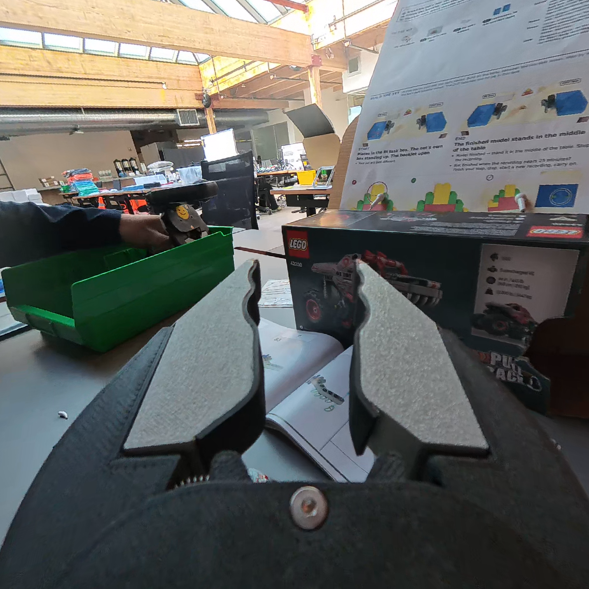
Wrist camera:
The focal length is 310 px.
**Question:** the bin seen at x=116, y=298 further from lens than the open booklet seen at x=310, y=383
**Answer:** Yes

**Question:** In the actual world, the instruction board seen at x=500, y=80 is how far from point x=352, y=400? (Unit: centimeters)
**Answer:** The vector from the instruction board seen at x=500, y=80 to point x=352, y=400 has a length of 44.4 cm.

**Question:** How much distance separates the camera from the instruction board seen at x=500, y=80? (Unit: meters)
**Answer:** In camera coordinates, the instruction board seen at x=500, y=80 has a depth of 0.348 m.

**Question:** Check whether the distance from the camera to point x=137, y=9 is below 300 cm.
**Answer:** No

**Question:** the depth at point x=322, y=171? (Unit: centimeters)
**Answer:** The distance between the lens and point x=322, y=171 is 230.0 cm.

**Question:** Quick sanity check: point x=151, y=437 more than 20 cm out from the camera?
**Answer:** No

